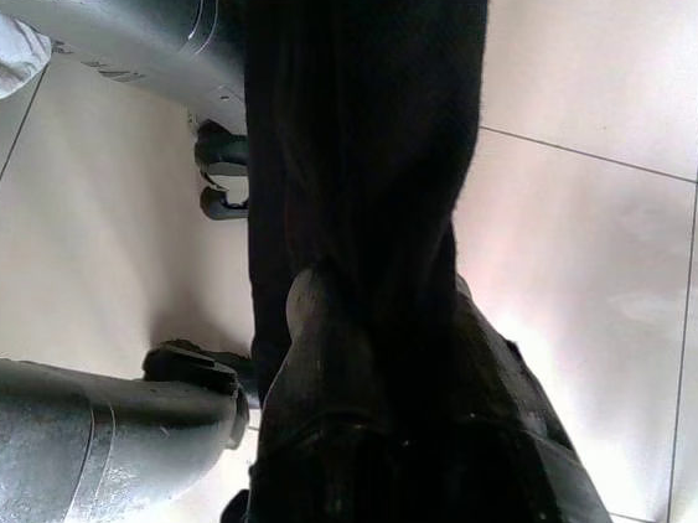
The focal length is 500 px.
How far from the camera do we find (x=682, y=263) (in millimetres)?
754

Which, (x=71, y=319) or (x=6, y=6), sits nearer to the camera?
(x=6, y=6)

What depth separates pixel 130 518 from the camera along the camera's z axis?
26.4cm

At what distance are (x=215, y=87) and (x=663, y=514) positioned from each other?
31.58 inches

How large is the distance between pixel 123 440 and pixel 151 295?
19.59 inches

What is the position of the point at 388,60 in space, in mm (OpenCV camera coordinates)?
(5, -26, 63)

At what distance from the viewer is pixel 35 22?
0.245 meters

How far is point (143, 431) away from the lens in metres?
0.270

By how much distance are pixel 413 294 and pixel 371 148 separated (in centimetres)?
2.1

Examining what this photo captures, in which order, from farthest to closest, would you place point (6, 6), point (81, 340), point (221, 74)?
point (81, 340) > point (221, 74) > point (6, 6)

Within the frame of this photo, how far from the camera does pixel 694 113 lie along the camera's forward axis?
79.1cm

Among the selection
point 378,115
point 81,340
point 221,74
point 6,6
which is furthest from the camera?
point 81,340

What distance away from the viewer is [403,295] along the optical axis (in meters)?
0.068

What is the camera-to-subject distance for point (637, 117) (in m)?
0.788

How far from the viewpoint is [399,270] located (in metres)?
0.068

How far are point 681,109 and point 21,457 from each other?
960 mm

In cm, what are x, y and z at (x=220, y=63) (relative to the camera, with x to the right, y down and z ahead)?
(-8.5, -12.9, 31.8)

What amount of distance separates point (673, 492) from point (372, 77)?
0.855 metres

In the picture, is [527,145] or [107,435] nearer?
[107,435]

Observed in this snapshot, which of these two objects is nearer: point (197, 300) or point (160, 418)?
point (160, 418)

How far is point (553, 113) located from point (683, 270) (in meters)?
0.318

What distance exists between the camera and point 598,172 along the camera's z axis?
77.2 cm

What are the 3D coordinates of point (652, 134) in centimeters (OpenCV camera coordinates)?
(49.2, -20.6, 78.4)
